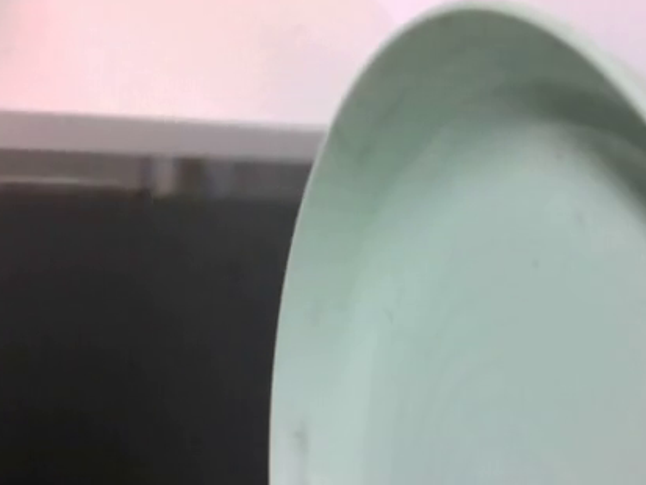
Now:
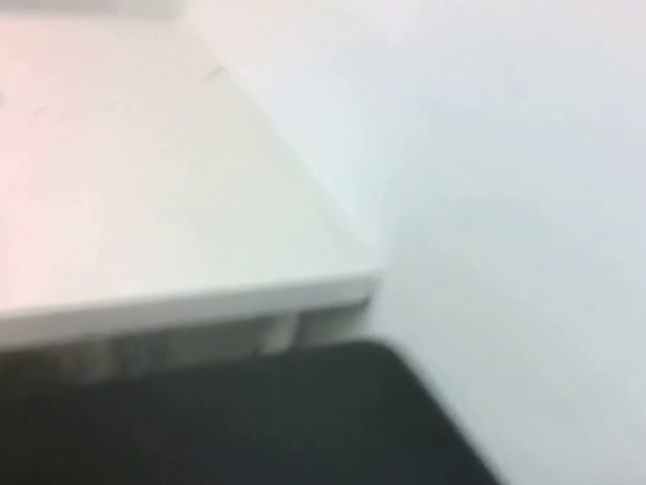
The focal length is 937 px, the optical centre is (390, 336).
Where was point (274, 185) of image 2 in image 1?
[342, 41]
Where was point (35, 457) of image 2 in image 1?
[51, 257]
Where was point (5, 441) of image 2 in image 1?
[22, 237]
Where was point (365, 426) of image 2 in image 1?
hidden
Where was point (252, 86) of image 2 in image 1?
out of view
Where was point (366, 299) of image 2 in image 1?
hidden
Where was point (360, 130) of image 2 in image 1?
out of view
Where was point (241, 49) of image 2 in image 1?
out of view
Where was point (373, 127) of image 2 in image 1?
out of view
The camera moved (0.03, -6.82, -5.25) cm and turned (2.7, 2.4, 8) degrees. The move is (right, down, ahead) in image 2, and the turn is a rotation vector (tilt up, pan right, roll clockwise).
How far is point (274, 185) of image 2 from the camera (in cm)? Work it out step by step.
In image 1: (342, 41)
Lens distortion: small
Corrected for the turn = (342, 41) rotated by (-2.7, -2.4, -8) degrees = (266, 100)
Shift in y = 100 - 185 = -85 px
Pixels from centre = 100 - 336 = -236 px
Depth = (focal length * move down - pixels from centre * move ahead) / shift = (937 * (-6.82) - (-236) * (-5.25)) / (-85) = (-6390.34 - 1239) / (-85) = -7629.34 / (-85) = 89.8 cm
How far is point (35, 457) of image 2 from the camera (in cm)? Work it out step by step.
In image 1: (51, 257)
Lens distortion: small
Corrected for the turn = (51, 257) rotated by (-2.7, -2.4, -8) degrees = (2, 352)
Shift in y = 352 - 457 = -105 px
Pixels from centre = 352 - 336 = 16 px
Depth = (focal length * move down - pixels from centre * move ahead) / shift = (937 * (-6.82) - 16 * (-5.25)) / (-105) = (-6390.34 - (-84)) / (-105) = -6306.34 / (-105) = 60.1 cm
